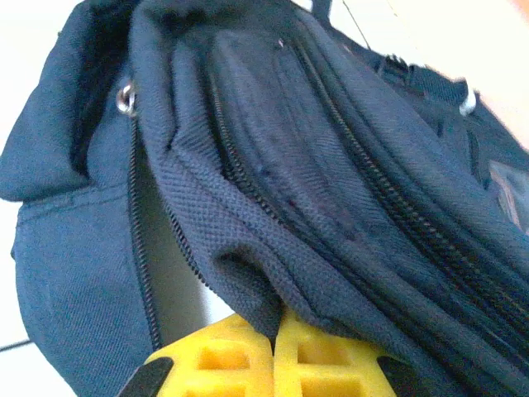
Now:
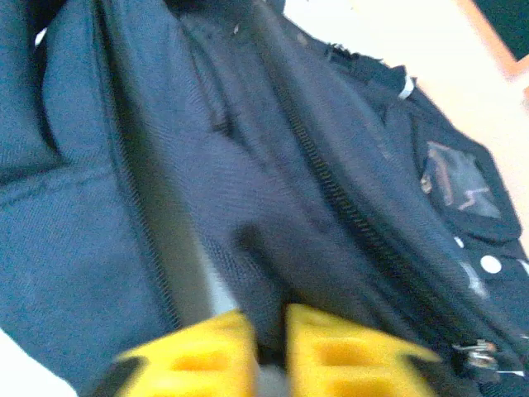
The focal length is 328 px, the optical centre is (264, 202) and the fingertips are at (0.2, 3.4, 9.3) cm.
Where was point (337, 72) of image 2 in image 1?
[393, 87]
